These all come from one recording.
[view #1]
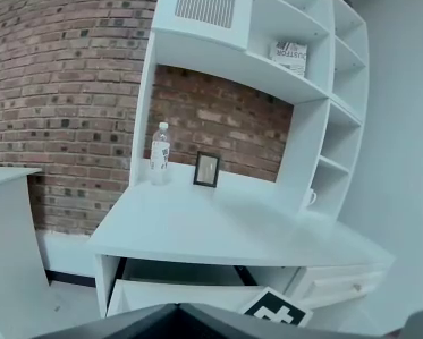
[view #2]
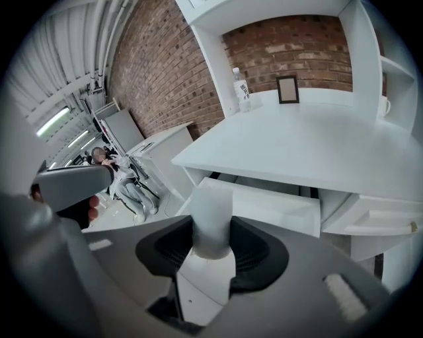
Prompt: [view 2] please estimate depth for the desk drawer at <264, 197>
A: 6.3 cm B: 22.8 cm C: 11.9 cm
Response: B

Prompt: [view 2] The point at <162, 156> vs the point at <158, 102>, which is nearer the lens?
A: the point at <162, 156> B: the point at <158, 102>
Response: A

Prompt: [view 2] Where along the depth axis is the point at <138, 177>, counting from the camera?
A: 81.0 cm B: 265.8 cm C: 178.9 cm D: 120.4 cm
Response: D

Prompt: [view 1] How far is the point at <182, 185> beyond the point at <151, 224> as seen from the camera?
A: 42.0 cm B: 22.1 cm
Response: A

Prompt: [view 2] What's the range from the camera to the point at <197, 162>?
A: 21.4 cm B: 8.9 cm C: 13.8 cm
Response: A

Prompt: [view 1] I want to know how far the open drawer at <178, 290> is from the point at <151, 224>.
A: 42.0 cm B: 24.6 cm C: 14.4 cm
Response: C

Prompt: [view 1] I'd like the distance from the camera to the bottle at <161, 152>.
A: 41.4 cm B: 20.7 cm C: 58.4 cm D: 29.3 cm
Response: C

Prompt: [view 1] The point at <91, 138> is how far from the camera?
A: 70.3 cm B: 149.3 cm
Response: A

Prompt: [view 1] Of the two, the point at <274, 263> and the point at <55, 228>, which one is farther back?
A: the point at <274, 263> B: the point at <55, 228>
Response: B

